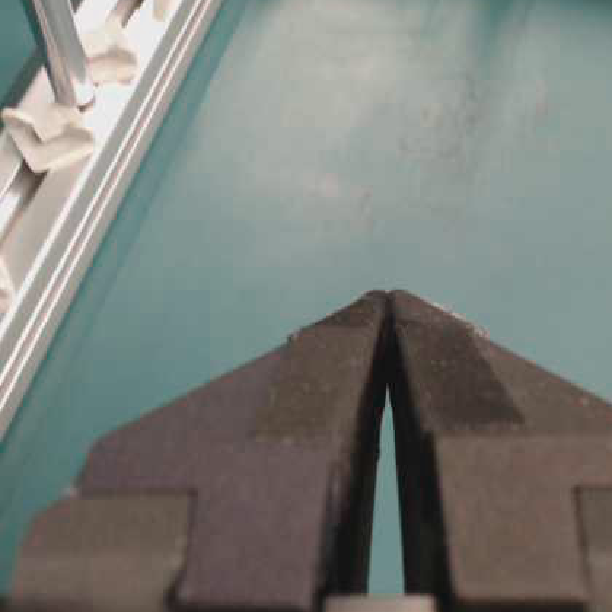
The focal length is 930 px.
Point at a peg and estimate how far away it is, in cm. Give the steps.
Position in the image: (54, 29)
Edge pixels: (31, 31), (75, 15)
Span in pixels = √((75 − 31)² + (31 − 15)²) = 47 px
True span ≈ 1.2 cm
Depth = focal length × true span / span in pixels = 930 × 1.2 / 47 = 23.7 cm
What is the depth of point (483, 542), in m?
0.07
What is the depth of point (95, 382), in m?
0.26
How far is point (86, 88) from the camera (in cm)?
26.3
